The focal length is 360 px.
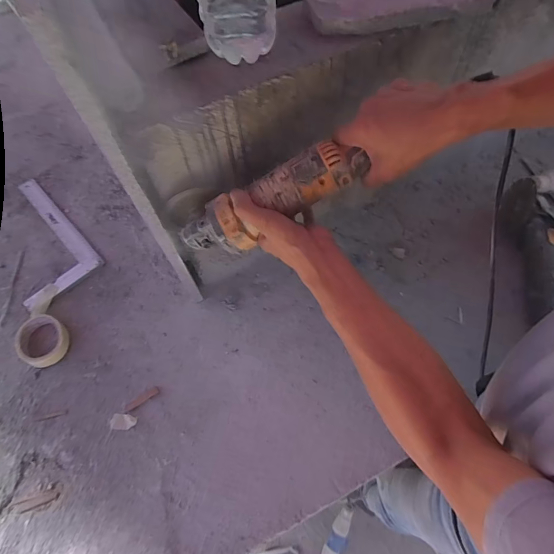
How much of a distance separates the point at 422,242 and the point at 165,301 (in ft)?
1.78

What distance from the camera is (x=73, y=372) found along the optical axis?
0.66 metres

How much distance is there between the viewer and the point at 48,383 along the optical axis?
65.6 cm

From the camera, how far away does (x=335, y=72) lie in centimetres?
47.4

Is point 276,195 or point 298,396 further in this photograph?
point 298,396

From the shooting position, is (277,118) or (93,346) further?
(93,346)

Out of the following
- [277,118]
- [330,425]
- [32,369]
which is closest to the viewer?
[277,118]

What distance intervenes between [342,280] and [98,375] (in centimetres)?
50.7

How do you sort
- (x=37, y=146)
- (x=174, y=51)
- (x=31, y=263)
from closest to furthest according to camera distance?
1. (x=174, y=51)
2. (x=31, y=263)
3. (x=37, y=146)

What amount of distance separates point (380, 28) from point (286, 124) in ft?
0.55

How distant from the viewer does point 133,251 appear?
782 millimetres

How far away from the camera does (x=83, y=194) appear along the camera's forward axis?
2.873 feet

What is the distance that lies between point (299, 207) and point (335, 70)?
19.0cm

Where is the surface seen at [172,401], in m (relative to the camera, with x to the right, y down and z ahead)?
(-0.182, 0.218, 0.625)

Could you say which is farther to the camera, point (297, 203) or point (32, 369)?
point (32, 369)

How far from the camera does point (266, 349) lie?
2.144 ft

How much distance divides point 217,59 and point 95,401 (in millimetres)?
588

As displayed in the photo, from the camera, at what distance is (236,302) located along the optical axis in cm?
69.8

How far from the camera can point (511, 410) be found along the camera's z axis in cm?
33.9

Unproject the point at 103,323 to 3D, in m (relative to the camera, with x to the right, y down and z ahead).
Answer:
(-0.342, 0.092, 0.707)

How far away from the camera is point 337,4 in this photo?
0.47 metres

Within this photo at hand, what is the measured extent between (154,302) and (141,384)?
0.526 ft

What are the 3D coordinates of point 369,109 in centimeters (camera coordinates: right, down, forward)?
(10.1, -18.4, 39.3)
